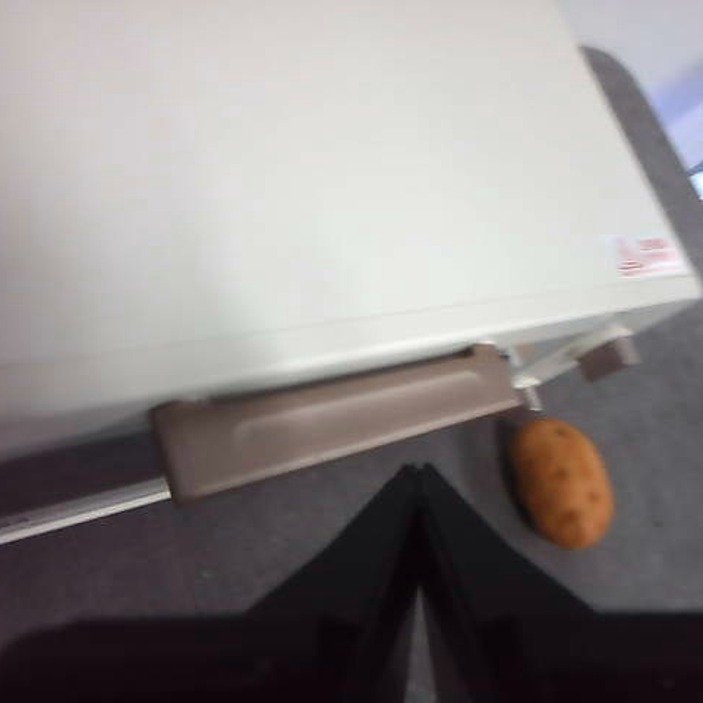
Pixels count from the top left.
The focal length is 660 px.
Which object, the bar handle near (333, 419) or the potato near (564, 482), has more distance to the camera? That's the potato.
